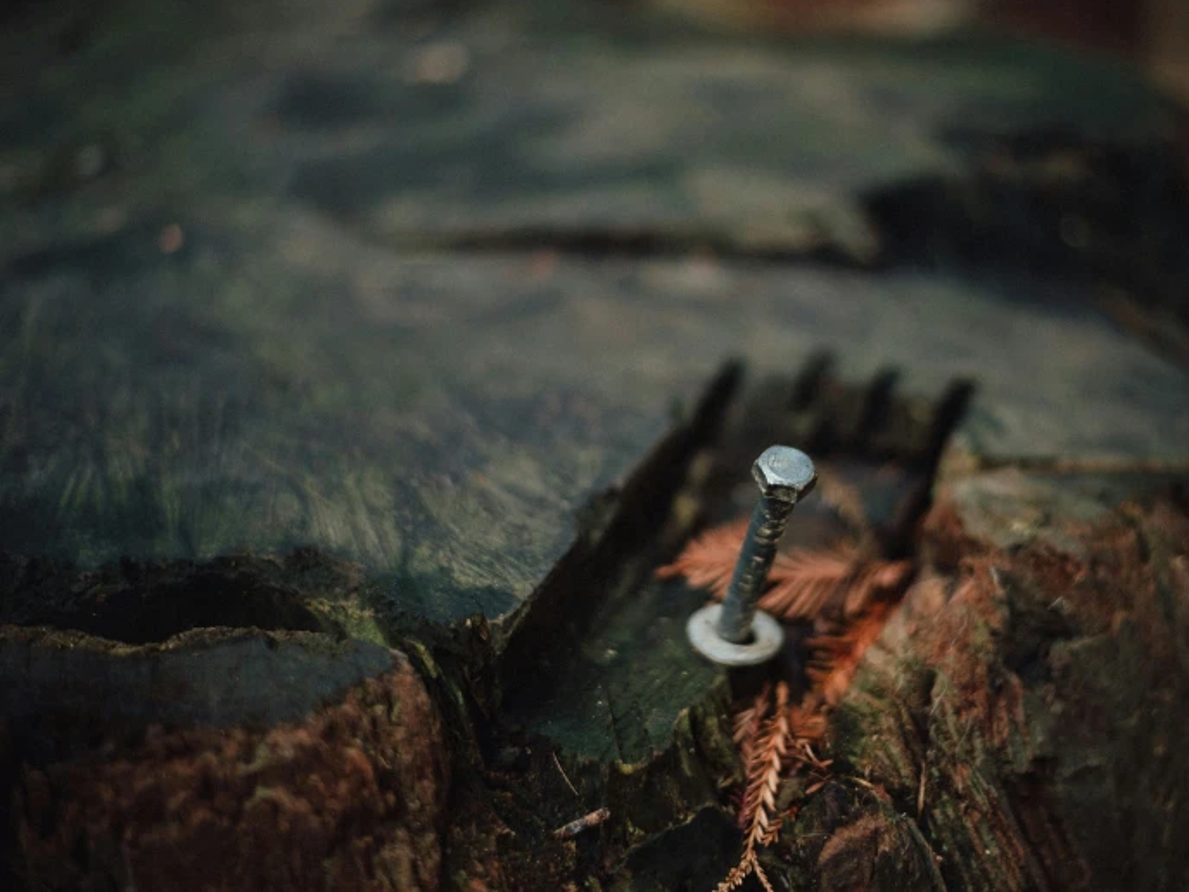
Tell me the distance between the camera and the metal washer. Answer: Looks like 269 millimeters.
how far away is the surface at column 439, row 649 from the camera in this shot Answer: About 247 millimeters.
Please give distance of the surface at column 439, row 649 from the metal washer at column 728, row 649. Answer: It comes to 69 millimeters.
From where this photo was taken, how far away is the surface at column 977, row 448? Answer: Its depth is about 311 millimeters.
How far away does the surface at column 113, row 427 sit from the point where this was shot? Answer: Looks like 295 millimeters.
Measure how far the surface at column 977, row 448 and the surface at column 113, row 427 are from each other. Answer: 234 millimeters
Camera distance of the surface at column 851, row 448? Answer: It's 351 millimeters away.
